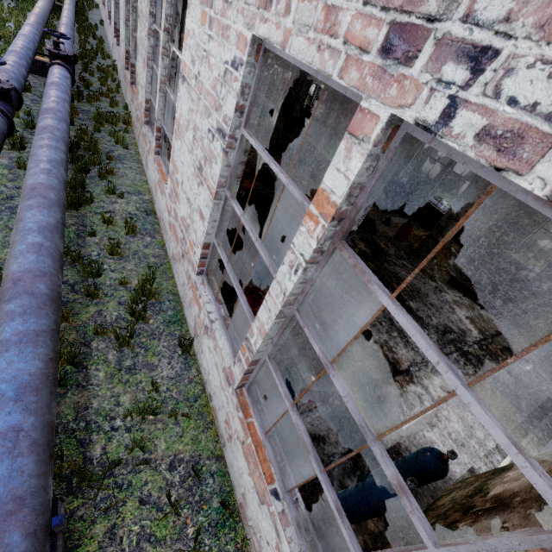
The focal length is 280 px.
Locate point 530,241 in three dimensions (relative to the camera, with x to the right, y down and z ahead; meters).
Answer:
(16.49, -2.27, 17.92)

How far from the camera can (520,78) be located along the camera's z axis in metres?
0.98

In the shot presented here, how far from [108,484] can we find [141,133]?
8.93 m

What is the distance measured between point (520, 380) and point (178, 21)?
1161cm

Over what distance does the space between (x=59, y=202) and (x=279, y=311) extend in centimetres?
443

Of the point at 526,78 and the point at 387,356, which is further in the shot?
the point at 387,356

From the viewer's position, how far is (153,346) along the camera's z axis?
4.57m

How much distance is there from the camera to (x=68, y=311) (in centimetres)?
438

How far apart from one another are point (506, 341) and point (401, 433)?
20.2ft

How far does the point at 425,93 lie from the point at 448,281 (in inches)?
405

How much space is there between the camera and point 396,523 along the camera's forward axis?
3.87m

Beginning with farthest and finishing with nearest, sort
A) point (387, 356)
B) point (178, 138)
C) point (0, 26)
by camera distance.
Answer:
point (0, 26), point (387, 356), point (178, 138)

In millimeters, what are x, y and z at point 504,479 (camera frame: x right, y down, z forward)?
(2901, 2594, 3510)

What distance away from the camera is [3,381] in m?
2.50

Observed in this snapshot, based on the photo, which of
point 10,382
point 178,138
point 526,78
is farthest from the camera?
point 178,138

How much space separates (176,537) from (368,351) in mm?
4557

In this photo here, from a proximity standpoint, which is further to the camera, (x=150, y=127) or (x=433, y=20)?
(x=150, y=127)

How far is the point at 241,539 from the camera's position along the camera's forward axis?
10.7 ft

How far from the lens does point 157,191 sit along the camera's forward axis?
6.90m

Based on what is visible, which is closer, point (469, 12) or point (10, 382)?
point (469, 12)

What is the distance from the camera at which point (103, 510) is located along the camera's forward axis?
2963 millimetres

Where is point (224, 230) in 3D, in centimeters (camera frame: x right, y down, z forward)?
(-76, -67, 408)

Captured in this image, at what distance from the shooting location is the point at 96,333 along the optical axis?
4324 millimetres
